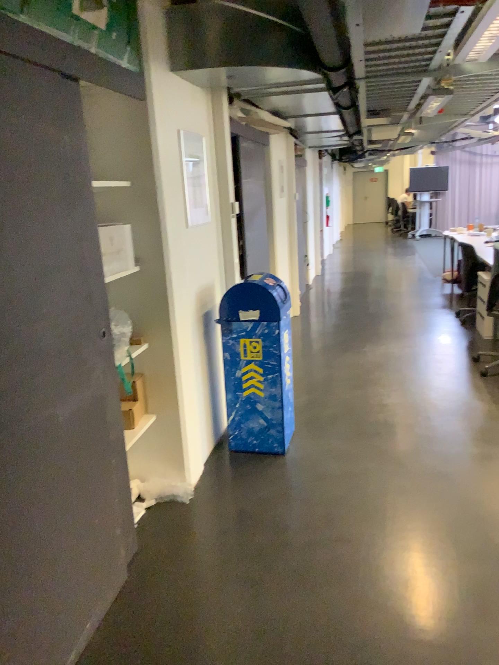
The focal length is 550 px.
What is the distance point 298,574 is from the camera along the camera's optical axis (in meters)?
2.32

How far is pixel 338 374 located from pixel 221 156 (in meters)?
2.10

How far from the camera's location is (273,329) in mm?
3336

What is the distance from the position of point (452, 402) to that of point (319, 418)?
38.9 inches

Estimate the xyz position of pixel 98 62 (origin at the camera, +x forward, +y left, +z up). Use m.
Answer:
(2.07, 0.56, 0.99)

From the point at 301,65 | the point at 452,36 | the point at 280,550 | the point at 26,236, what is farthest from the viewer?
the point at 301,65

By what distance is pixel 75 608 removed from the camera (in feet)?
6.46

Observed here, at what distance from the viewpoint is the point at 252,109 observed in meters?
4.57

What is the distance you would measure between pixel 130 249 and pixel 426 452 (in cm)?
209

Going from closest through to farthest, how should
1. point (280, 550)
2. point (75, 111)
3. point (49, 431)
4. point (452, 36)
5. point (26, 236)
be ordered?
point (26, 236)
point (49, 431)
point (75, 111)
point (452, 36)
point (280, 550)

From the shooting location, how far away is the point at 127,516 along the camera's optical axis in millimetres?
2590

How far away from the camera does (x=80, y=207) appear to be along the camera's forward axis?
204 cm

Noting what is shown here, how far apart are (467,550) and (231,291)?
177cm

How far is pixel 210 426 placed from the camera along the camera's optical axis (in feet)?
12.1

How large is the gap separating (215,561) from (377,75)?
2478 mm

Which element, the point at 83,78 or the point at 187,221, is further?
the point at 187,221

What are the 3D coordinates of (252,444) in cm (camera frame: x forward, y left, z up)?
(340, -2, -73)

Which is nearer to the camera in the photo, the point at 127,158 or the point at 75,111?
the point at 75,111

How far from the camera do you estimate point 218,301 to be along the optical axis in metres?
3.24

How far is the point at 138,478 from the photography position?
2914mm

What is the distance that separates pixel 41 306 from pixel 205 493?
5.30 feet

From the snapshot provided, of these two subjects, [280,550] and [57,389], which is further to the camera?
[280,550]

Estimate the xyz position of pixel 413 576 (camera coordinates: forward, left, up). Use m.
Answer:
(2.27, -0.68, -1.03)
